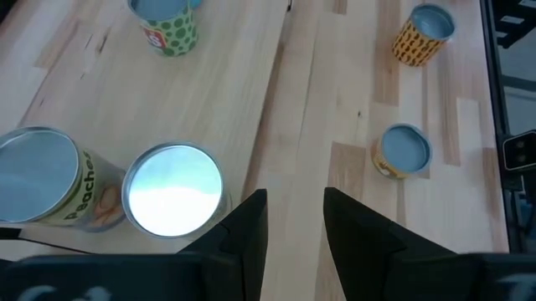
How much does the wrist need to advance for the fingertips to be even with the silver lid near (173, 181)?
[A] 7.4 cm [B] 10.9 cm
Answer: A
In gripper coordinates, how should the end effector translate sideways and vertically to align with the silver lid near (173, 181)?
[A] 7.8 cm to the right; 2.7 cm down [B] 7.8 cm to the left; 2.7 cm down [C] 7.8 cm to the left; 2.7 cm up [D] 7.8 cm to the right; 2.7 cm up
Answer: B
